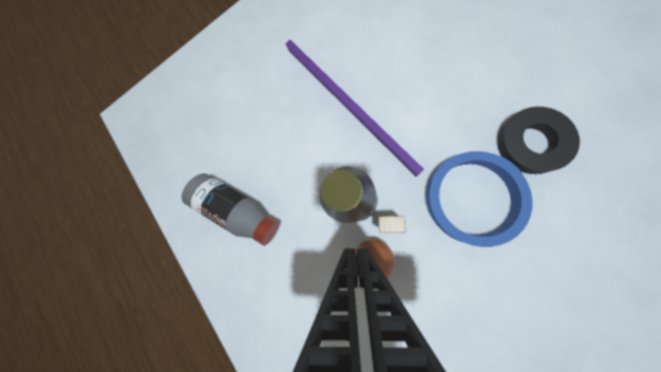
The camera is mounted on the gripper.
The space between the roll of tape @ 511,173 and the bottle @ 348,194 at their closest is 5.3 cm.
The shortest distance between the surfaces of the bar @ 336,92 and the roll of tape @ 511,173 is 1.1 cm.
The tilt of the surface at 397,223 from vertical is 90 deg.
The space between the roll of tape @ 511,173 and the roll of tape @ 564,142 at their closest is 0.7 cm.
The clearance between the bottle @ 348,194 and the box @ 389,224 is 0.7 cm.
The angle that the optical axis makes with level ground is 77 deg.
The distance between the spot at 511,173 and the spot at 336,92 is 20.6 cm.
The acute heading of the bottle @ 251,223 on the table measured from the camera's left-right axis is 28 deg.
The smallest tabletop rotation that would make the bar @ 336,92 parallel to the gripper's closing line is 48 deg.
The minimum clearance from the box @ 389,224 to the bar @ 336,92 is 4.7 cm.
